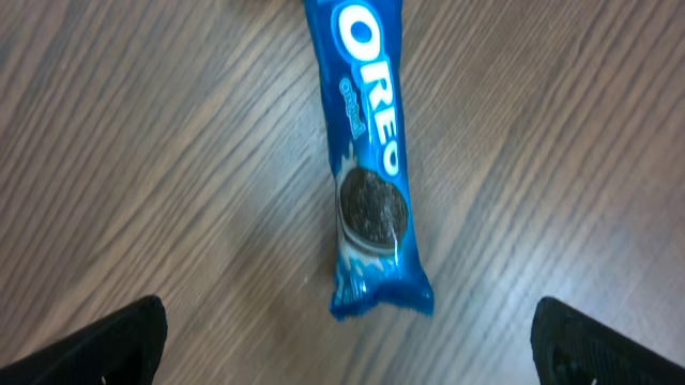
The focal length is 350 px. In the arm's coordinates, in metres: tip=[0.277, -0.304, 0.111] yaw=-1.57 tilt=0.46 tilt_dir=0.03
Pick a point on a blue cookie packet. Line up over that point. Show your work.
Blue cookie packet: pixel (355, 26)
Spot straight below the gripper: (343, 259)
Error right in the image ~ 0.005 m
Error up in the image ~ 0.117 m
Image right, in the arm's axes = (cos(yaw), sin(yaw)) = (cos(-1.57), sin(-1.57)) = (0.001, -1.000)
Image up, in the arm's axes = (-sin(yaw), cos(yaw)) = (1.000, 0.001)
Move = error right * image right + error up * image up = 0.005 * (0.001, -1.000) + 0.117 * (1.000, 0.001) = (0.117, -0.005) m
Target = tip + move = (0.277, -0.304) + (0.117, -0.005) = (0.394, -0.309) m
Distance to move = sqrt(0.117**2 + (-0.005)**2) = 0.117 m
Lined up before the move (within 0.02 m)? 0.117 >= 0.02, so no
